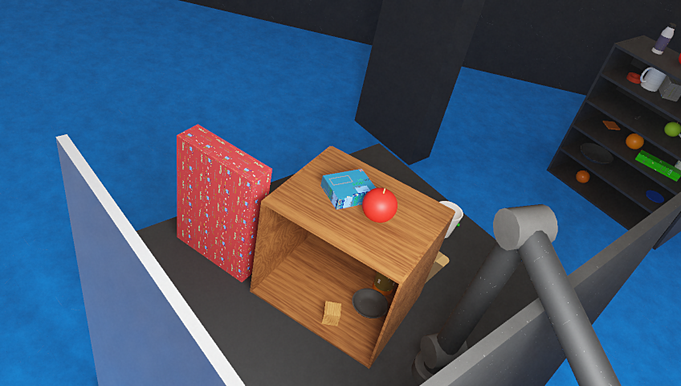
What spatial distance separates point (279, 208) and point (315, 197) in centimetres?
8.0

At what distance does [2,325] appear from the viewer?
5.818 ft

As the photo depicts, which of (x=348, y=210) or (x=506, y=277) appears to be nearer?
(x=506, y=277)

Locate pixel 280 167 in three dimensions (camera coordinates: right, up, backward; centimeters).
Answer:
(-27.3, 11.6, -260.5)

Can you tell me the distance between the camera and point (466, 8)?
90.64 inches

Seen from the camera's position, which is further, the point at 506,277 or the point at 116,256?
the point at 116,256

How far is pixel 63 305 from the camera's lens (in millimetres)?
1863

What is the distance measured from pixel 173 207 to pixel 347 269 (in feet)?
3.857

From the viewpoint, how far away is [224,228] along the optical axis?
1207mm

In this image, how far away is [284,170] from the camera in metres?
2.593

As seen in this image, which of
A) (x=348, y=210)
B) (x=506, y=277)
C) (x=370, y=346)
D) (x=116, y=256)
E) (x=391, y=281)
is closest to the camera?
(x=506, y=277)

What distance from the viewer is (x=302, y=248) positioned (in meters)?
1.374

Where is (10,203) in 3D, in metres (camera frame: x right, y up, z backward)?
(-1.246, -0.041, -2.148)

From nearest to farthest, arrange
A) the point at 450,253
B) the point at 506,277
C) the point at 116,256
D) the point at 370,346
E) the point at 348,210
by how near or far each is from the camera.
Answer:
the point at 506,277
the point at 116,256
the point at 348,210
the point at 370,346
the point at 450,253

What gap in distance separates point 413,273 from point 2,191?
183.6 cm

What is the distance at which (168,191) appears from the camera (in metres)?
2.353

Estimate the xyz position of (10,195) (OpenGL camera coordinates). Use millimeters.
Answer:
(-1262, -8, -2182)

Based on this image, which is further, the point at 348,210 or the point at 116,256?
the point at 348,210

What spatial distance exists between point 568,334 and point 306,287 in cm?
64.7

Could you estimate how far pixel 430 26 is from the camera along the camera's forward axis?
2.422 m

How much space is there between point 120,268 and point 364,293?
0.536 metres

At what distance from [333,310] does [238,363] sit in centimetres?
22.4

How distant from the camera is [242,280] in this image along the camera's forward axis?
1.265 metres
